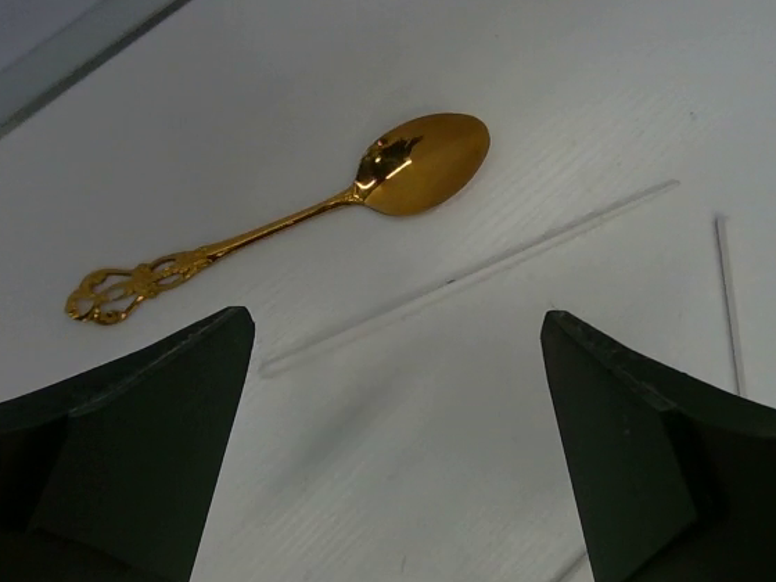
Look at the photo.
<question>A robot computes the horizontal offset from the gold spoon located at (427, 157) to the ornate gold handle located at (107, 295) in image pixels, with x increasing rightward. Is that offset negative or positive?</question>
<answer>Negative</answer>
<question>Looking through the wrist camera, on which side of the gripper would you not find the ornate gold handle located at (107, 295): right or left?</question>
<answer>Right</answer>
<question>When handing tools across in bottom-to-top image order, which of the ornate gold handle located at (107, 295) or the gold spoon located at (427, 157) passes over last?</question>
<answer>The gold spoon</answer>
